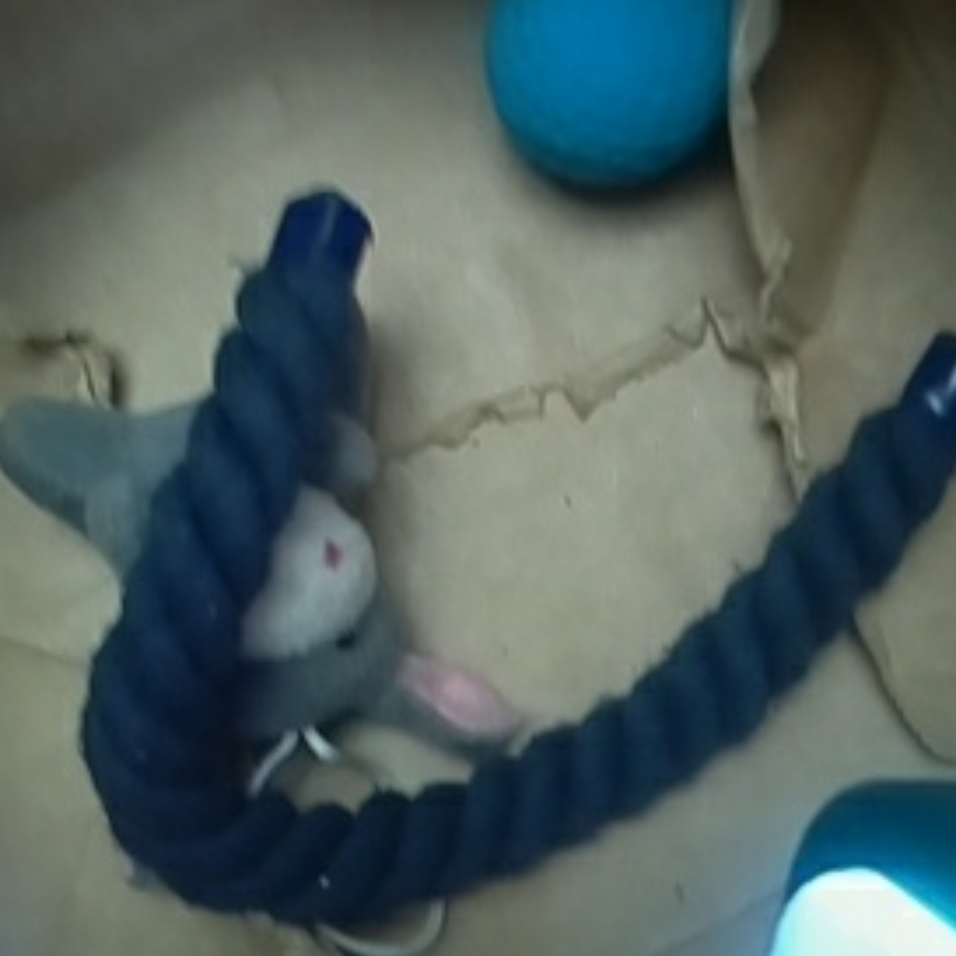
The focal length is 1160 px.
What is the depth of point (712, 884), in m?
0.183
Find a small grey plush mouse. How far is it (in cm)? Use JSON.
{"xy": [320, 642], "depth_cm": 16.3}
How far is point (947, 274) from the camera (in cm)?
18.8
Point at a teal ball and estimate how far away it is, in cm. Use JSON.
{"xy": [607, 22], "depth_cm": 16.2}
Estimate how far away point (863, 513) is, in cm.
16.5
